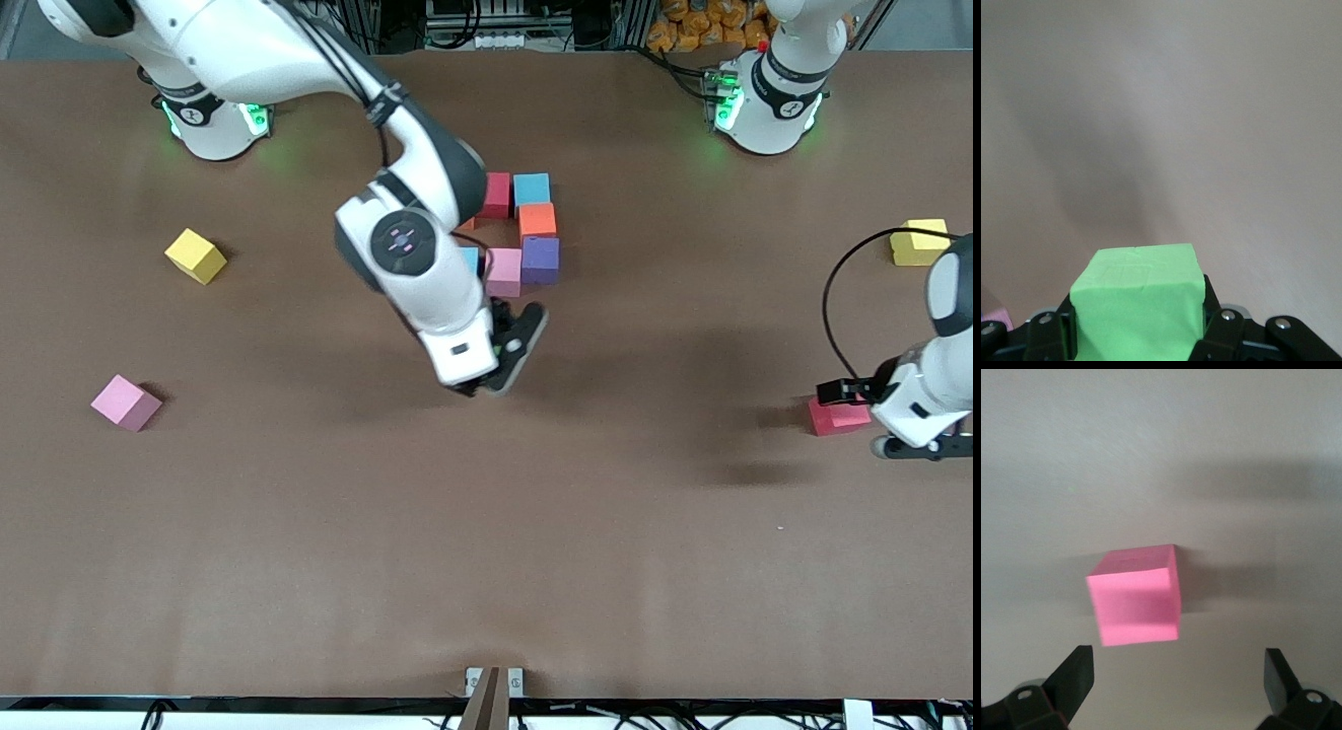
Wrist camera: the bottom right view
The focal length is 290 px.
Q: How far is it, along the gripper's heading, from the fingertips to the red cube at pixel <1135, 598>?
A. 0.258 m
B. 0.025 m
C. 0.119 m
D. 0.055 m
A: D.
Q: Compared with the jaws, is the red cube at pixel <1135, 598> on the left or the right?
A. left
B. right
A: A.
